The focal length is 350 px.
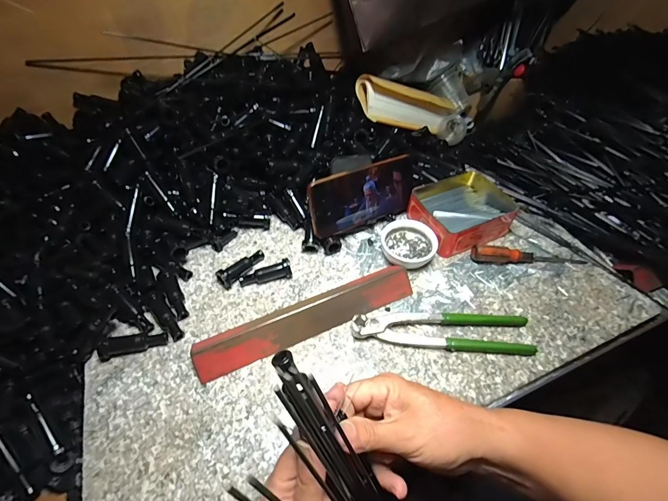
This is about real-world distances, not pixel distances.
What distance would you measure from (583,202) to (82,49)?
2.493 feet

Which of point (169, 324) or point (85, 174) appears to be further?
point (85, 174)

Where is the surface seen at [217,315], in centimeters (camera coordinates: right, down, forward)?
(-14.0, 7.8, 41.6)

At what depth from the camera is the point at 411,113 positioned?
62.4 centimetres

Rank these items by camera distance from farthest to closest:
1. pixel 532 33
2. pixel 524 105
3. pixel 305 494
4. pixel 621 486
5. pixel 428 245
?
pixel 532 33, pixel 524 105, pixel 428 245, pixel 621 486, pixel 305 494

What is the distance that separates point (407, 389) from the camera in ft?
0.873

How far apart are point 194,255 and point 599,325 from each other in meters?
0.517

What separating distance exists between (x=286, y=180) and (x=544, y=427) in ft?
1.351

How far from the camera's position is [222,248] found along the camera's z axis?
48.4 centimetres

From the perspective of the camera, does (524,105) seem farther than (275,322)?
Yes

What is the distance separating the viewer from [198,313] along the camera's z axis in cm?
41.8

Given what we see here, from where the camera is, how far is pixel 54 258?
0.413 m

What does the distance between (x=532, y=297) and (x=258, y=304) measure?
0.343 meters

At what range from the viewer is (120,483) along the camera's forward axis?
305 mm

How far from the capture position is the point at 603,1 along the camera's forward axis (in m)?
0.703

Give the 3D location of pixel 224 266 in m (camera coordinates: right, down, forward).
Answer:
(-0.147, 0.022, 0.465)

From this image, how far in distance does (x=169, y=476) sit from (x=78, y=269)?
0.269 m

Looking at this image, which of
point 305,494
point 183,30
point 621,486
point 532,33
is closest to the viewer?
point 305,494

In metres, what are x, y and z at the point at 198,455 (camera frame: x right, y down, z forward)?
(-0.125, 0.188, 0.319)

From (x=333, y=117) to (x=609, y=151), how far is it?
1.383 feet

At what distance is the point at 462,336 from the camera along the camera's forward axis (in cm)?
39.8

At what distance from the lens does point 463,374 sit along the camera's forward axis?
371 mm
